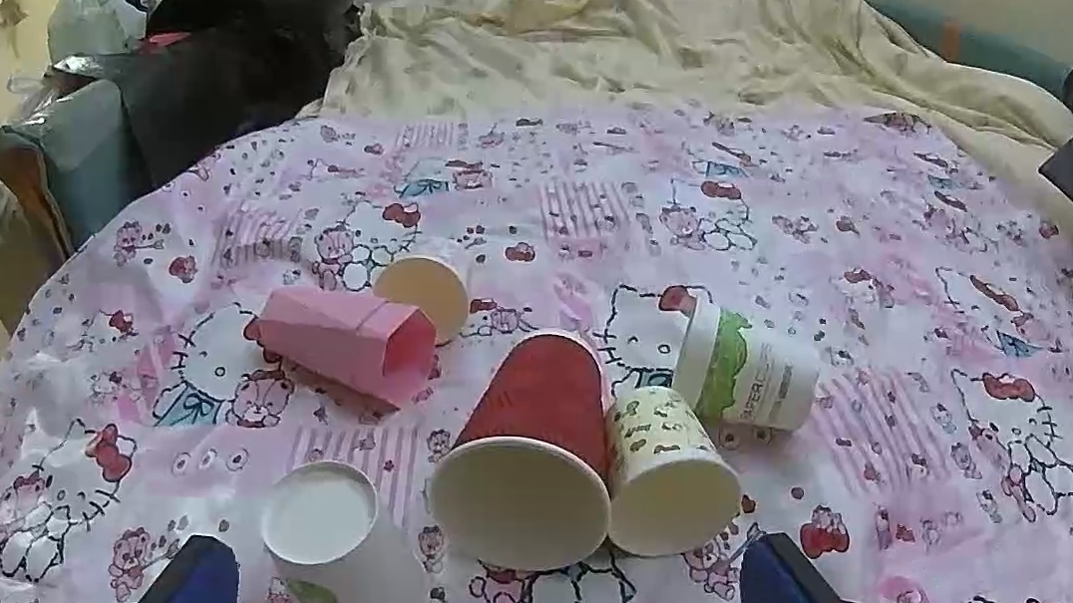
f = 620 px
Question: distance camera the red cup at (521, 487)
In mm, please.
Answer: Roughly 273 mm from the viewpoint.

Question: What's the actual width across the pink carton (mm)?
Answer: roughly 61 mm

